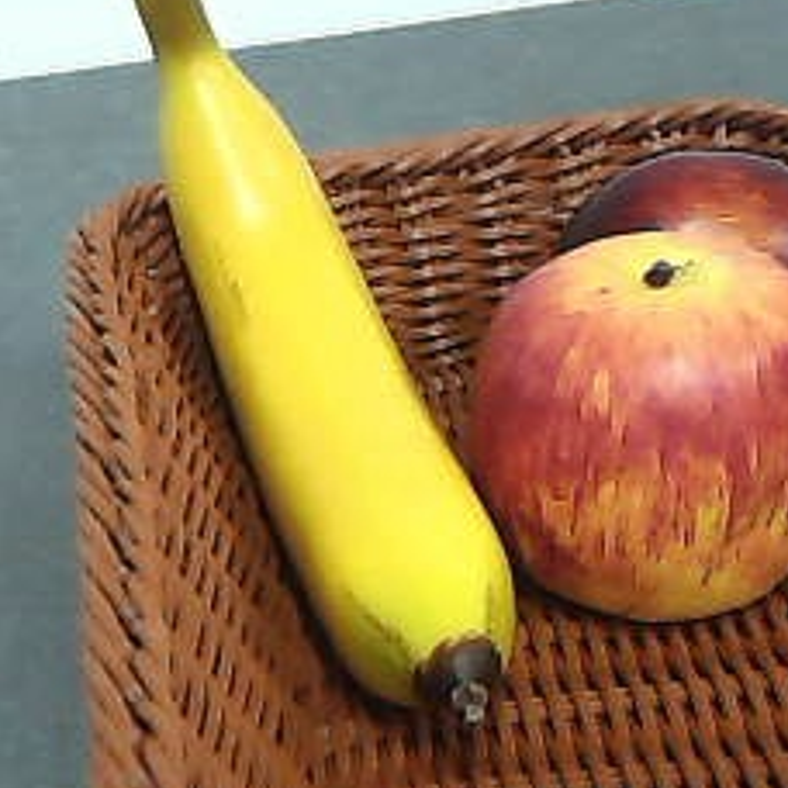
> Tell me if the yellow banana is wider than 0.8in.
Yes
